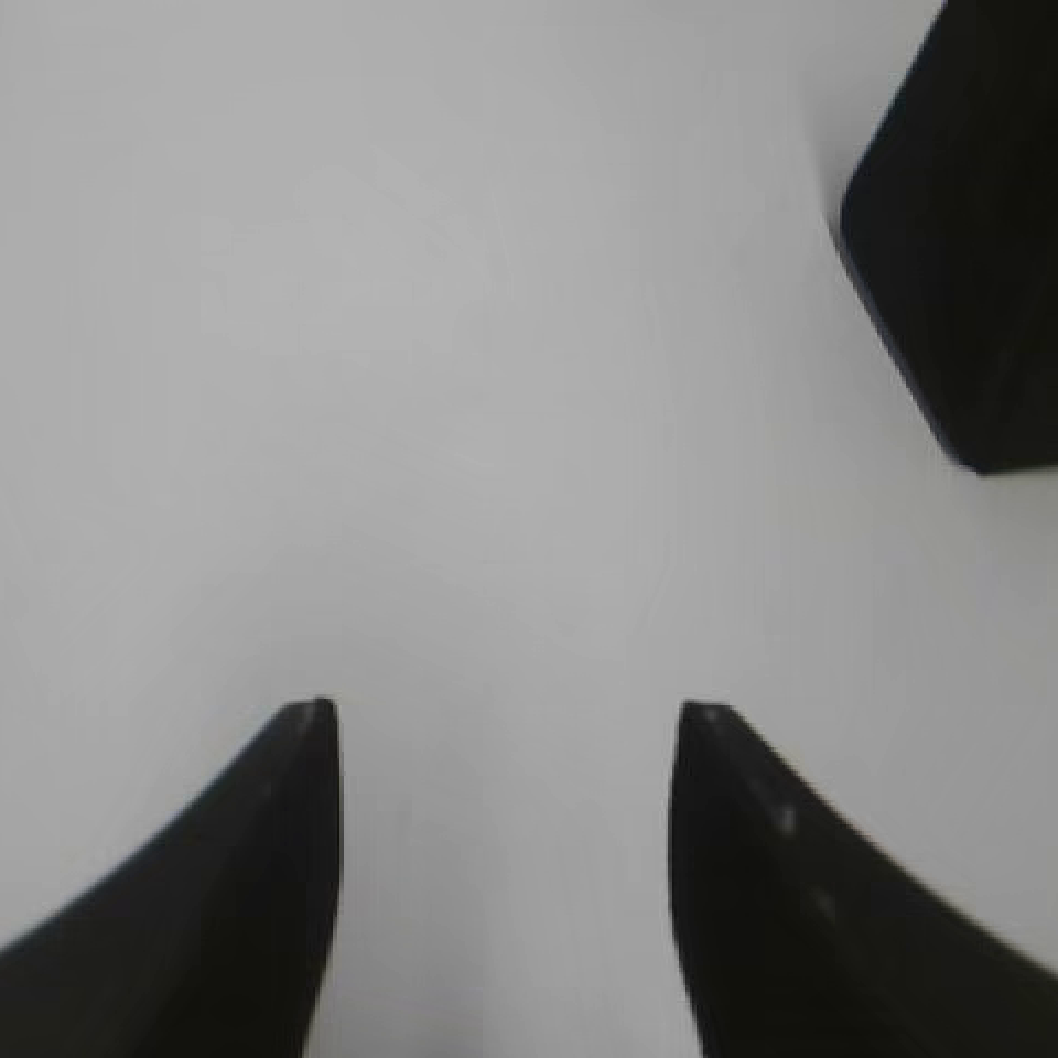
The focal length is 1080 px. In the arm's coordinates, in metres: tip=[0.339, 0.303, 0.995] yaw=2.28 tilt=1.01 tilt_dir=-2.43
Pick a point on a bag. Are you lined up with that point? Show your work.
Bag: pixel (1034, 243)
Going straight down, the gripper lands: below the picture
Gap right in the picture: about 0.177 m
Gap up in the picture: about 0.242 m
Picture right, in the arm's axes = (cos(yaw), sin(yaw)) = (cos(2.28), sin(2.28)) = (-0.651, 0.759)
Picture up, in the arm's axes = (-sin(yaw), cos(yaw)) = (-0.759, -0.651)
Move = gap right * picture right + gap up * picture up = 0.177 * (-0.651, 0.759) + 0.242 * (-0.759, -0.651) = (-0.299, -0.023) m
Goal = tip + move = (0.339, 0.303) + (-0.299, -0.023) = (0.040, 0.280) m
Distance to move = sqrt((-0.299)^2 + (-0.023)^2) = 0.300 m
Lined up (within 0.02 m)? 0.300 >= 0.02, so no
